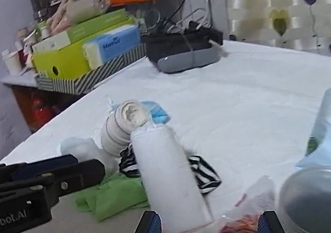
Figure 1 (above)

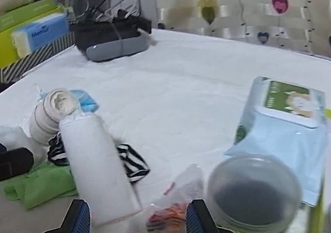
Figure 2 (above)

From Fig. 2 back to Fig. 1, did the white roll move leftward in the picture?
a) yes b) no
b) no
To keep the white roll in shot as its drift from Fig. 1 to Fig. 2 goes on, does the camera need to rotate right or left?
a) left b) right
a) left
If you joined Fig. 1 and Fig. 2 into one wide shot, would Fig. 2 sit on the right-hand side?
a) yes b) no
a) yes
